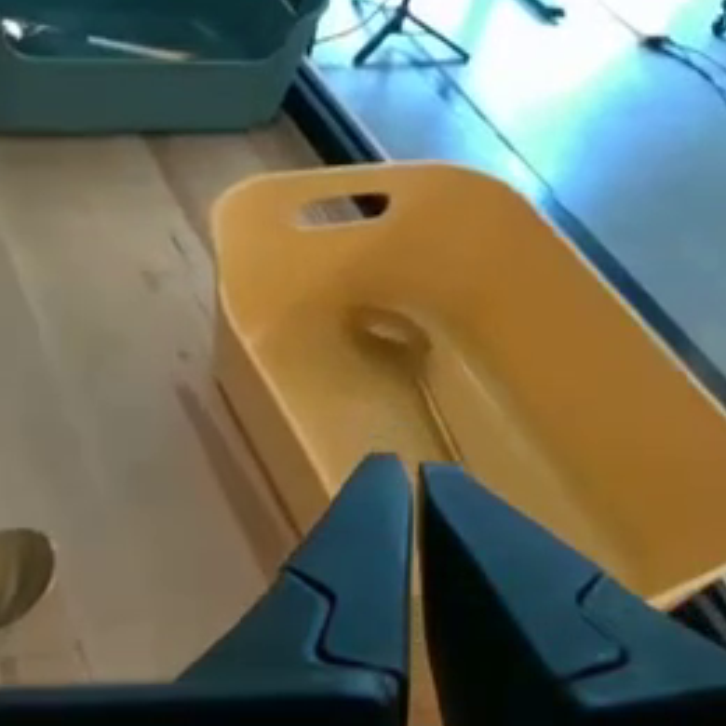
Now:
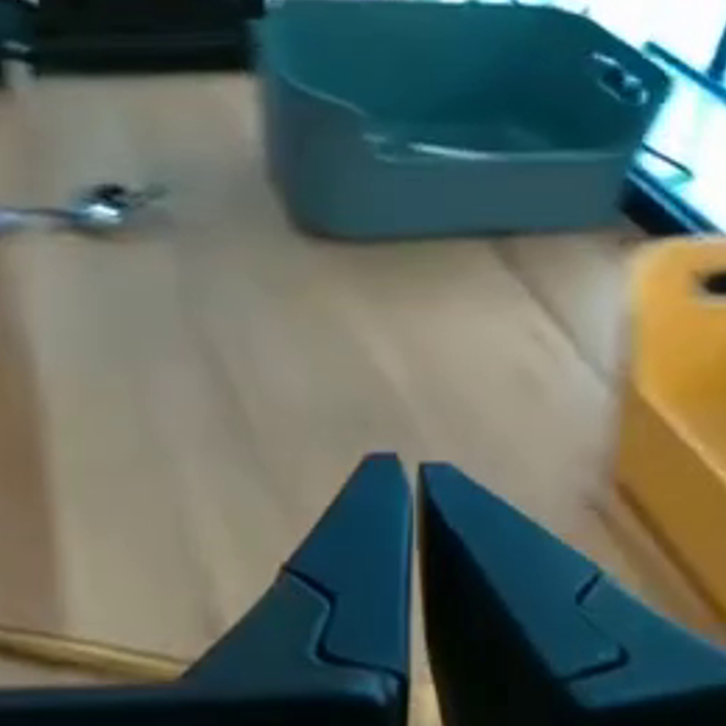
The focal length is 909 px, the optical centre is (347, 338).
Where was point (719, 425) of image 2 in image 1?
[311, 334]
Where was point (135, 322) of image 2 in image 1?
out of view
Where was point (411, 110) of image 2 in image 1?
out of view
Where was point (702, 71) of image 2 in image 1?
out of view
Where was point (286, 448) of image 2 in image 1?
out of view
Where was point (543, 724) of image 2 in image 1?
on the gripper
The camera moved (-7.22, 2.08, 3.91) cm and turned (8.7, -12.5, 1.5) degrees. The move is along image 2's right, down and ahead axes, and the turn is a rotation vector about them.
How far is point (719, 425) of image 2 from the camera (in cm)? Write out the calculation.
In image 1: (311, 334)
Lens distortion: small
Corrected for the turn = (311, 334) rotated by (-8.7, 12.5, -1.5) degrees = (514, 473)
Disparity in x = 514 - 719 = -205 px
Pixels from centre = 514 - 347 = 167 px
Depth = (focal length * move right - pixels from centre * move ahead) / disparity = (909 * (-7.22) - 167 * 3.91) / (-205) = (-6562.98 - 652.97) / (-205) = -7215.95 / (-205) = 35.2 cm
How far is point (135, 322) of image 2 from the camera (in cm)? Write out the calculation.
In image 1: out of view, so can't triangulate
Depth by eye ~ 38.0 cm
